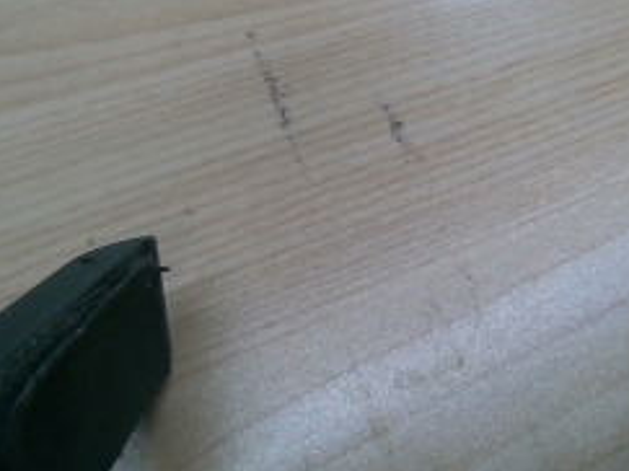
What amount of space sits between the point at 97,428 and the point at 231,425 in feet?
0.09

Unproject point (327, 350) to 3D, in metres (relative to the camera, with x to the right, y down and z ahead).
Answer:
(0.003, 0.020, 0.098)

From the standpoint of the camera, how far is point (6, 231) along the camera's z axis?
116 millimetres

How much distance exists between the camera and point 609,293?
3.76 inches

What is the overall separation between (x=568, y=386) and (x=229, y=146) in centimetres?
7.9

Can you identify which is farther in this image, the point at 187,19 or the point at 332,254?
the point at 187,19

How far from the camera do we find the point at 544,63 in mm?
119

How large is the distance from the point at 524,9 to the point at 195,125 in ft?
0.26

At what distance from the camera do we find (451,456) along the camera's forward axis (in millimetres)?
88

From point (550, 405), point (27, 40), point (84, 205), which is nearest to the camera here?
point (550, 405)

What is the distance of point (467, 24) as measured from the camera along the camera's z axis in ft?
0.41

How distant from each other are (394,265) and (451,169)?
24 mm

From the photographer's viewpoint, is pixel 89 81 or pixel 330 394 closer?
pixel 330 394

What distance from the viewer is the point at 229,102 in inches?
4.87

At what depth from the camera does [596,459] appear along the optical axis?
0.277ft

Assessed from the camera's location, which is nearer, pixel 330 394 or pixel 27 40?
pixel 330 394

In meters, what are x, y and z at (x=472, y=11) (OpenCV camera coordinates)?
(0.037, -0.053, 0.128)

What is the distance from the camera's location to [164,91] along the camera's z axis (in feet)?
0.42

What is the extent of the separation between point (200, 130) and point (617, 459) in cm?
9.9

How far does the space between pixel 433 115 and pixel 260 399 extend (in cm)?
6.6

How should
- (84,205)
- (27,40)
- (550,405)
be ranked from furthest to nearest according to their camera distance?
(27,40) > (84,205) > (550,405)

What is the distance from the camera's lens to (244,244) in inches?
4.27

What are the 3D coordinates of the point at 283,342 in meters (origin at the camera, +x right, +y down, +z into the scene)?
(-0.005, 0.019, 0.099)
